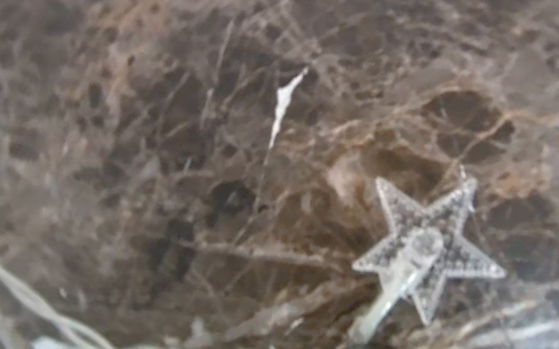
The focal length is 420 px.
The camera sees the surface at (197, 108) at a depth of 10.1cm.
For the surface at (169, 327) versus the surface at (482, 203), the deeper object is the surface at (169, 327).
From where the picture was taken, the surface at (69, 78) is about 10.8cm away.
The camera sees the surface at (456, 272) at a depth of 9.2cm.
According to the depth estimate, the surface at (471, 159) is 8.8cm from the camera.
